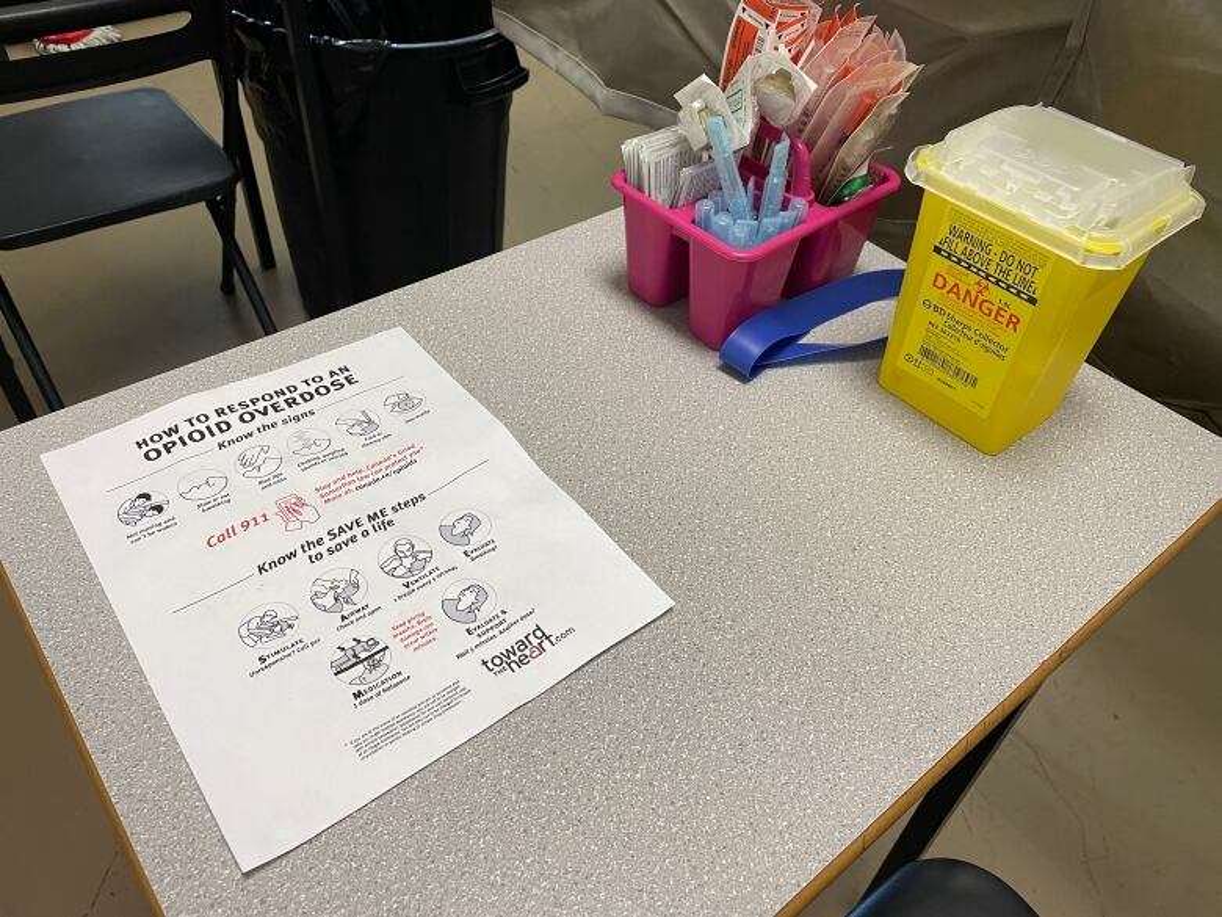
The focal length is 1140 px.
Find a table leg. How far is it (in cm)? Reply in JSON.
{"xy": [940, 803], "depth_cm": 83.0}
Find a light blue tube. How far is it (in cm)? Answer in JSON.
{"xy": [727, 168], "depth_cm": 70.5}
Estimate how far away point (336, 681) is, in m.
0.559
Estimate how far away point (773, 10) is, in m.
0.721
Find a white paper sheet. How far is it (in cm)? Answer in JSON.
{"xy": [339, 579], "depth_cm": 59.9}
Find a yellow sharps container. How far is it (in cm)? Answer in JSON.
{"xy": [1020, 265], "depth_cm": 62.2}
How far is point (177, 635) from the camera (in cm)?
57.1
